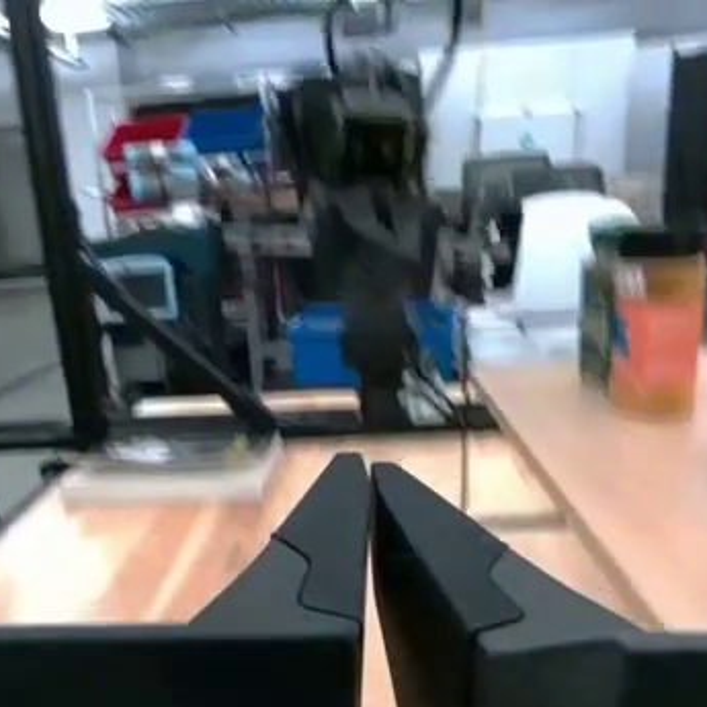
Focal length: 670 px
(1) Give me the range from the camera to the blue bin located at (324, 371). No need to be exact. Don't use digits.
Solution: two hundred thirty-two centimetres
(2) How big is the jar located at (660, 275) along its longest side? No need to be exact. Don't use digits.
Solution: eleven centimetres
(3) Could you estimate how far the jar located at (660, 275) is from the camera? No need to be exact. Don't use digits.
Solution: thirty-six centimetres
